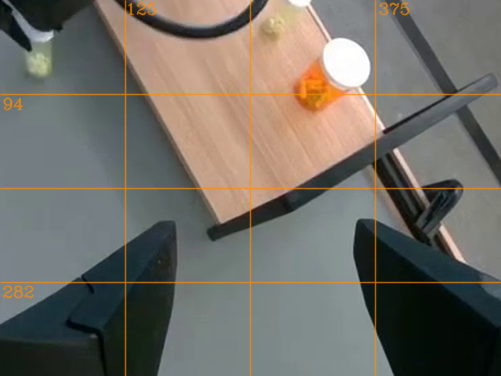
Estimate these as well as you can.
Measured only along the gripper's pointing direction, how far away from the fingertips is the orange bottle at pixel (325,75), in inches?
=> 11.0 inches.
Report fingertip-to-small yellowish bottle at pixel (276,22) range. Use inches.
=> 13.5 inches.
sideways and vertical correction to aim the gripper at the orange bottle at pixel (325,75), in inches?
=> Right by 2.7 inches, up by 0.0 inches.
